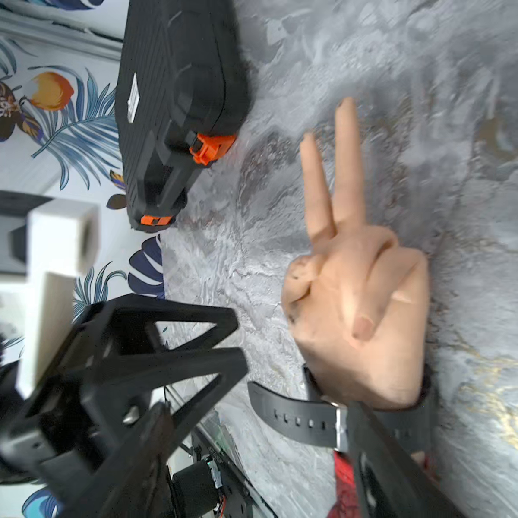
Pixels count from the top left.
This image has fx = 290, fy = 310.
Horizontal alignment with the black tool case located at [182, 101] requires moving which way, left or right?
left
For the hand to aim right at the black tool case located at [182, 101], up or down according to its camera?
up
Robot, how far forward along the gripper's pointing direction is the black tool case located at [182, 101] from your fingertips? (in centimeters)
25.6 cm
